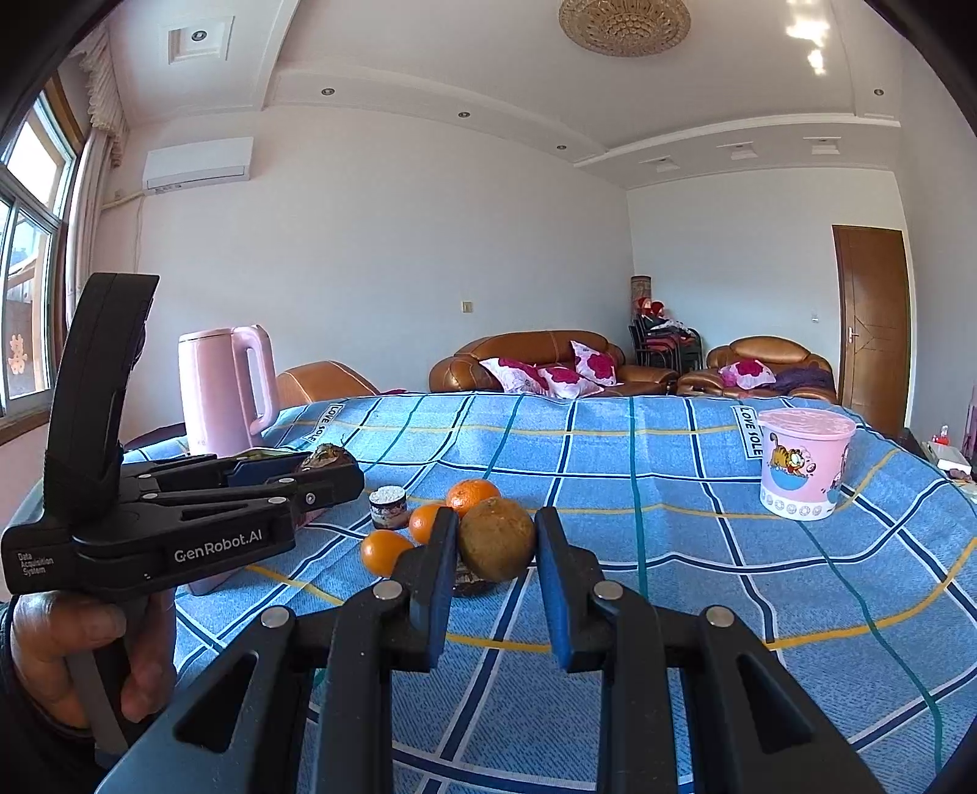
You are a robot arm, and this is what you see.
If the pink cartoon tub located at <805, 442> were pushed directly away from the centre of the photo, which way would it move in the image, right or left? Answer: right
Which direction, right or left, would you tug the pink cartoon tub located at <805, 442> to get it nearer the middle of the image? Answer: left
